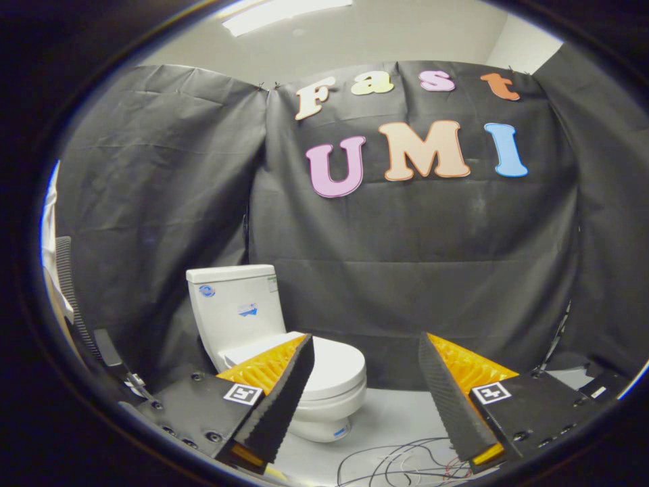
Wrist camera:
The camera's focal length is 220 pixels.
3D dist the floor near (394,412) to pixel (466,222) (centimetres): 89.6
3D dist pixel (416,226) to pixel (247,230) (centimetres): 84.4
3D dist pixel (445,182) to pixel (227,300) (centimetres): 94.9
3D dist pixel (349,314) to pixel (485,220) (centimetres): 72.7
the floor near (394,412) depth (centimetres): 55.7
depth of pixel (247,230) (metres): 1.145
